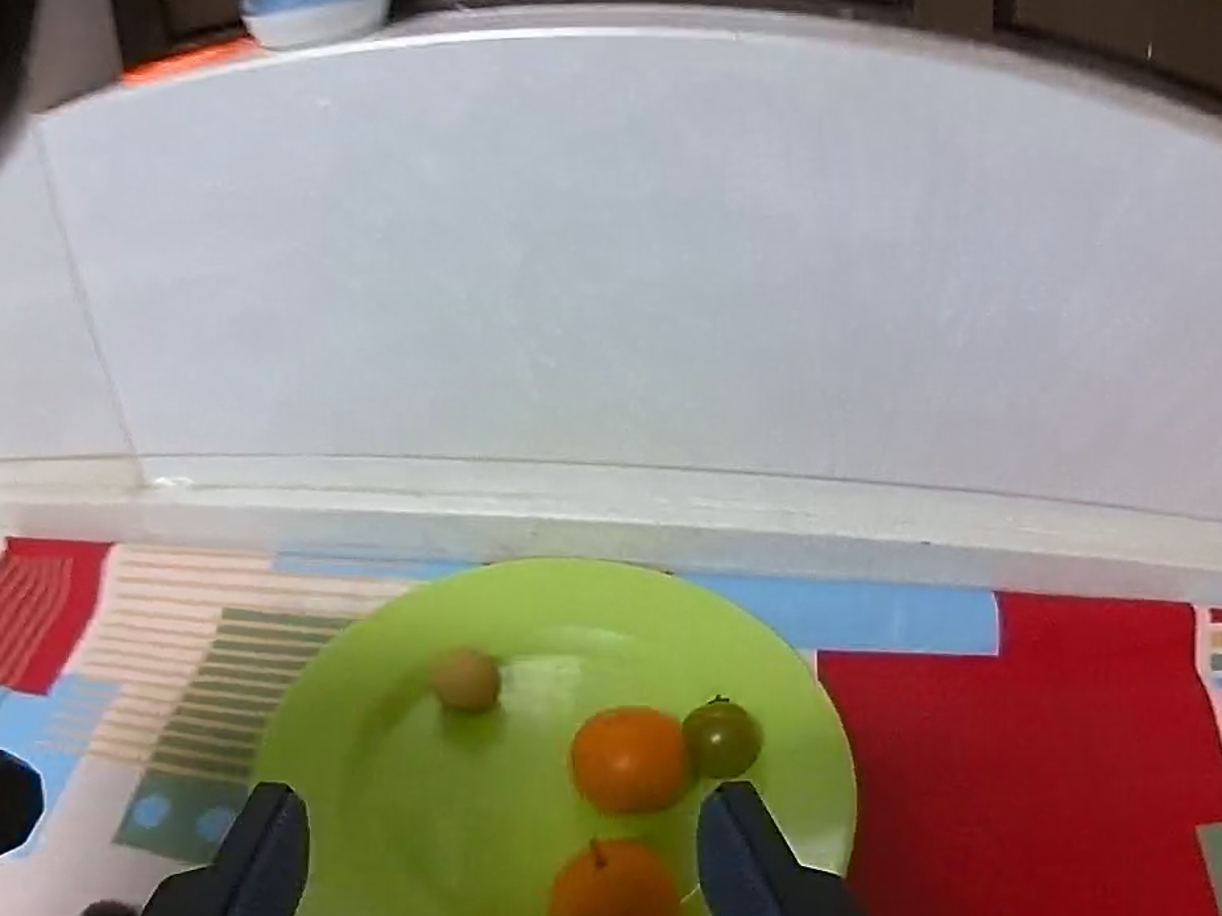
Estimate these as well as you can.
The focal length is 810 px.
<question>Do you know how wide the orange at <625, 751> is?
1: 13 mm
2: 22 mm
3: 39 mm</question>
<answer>3</answer>
